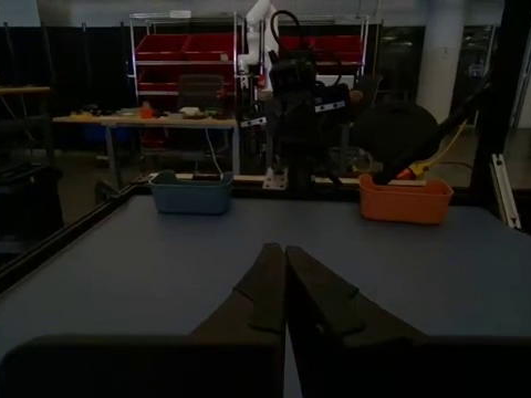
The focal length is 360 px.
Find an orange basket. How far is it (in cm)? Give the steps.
Position in the image: (402, 203)
Edge pixels: (360, 197), (448, 202)
Apparent span = √((448 - 360)² + (202 - 197)²) = 88 px
Physical span ≈ 14.1 cm
Depth = focal length × physical span / apparent span = 360 × 14.1 / 88 = 57.7 cm
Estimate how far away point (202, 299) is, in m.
0.42
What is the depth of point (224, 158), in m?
3.23
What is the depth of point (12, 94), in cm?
324.0
